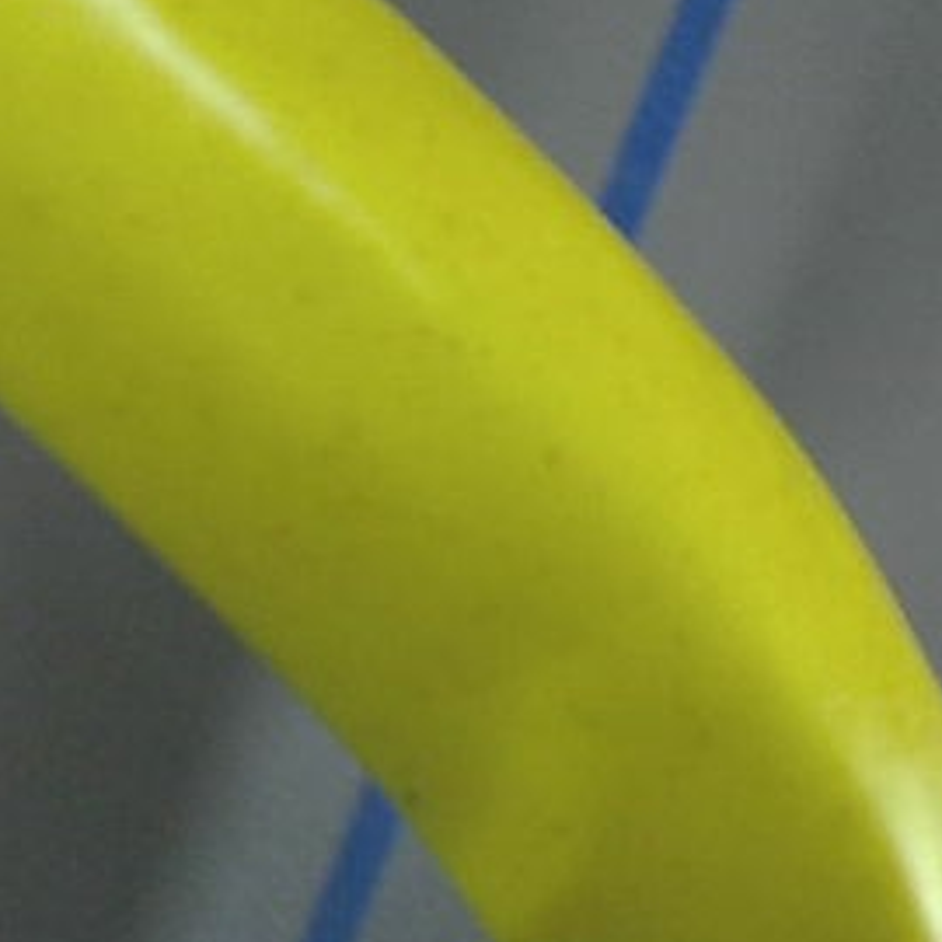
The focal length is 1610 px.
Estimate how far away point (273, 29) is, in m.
0.103
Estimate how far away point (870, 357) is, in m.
0.333
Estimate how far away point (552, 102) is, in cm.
32.7
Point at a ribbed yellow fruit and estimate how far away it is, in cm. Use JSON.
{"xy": [186, 197], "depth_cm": 9.8}
